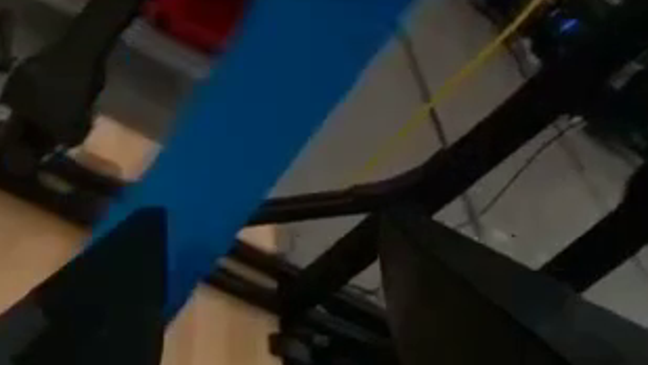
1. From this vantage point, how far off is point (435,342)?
9.0 centimetres.
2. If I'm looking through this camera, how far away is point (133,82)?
216.6 centimetres.
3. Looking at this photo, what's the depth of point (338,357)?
86.9 centimetres.
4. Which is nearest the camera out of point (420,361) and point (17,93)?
Point (420,361).
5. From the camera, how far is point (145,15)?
194.1 centimetres.
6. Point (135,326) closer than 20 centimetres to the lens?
Yes.
